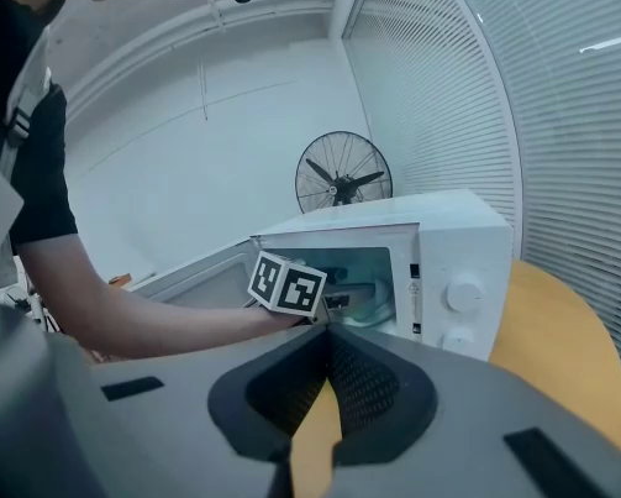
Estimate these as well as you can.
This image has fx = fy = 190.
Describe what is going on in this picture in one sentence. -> Seen from a gripper's camera, a person's arm and a cube with black and white markers are in front of a white kitchen appliance on a yellow table, with a fan and blinds behind.
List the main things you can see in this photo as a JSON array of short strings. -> ["microwave", "fan", "window blinds", "person's arm", "cube with black and white markers", "gripper jaws", "yellow tabletop", "white wall"]
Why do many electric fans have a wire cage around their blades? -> The cage keeps fingers and loose objects from touching the spinning blades.
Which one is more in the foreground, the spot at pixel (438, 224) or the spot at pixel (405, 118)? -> The spot at pixel (438, 224), by the look of it.
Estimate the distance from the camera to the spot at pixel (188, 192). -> Its depth is about 4.9 feet.
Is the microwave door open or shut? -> The microwave door is open.
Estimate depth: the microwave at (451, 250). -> Around 0.5 feet.
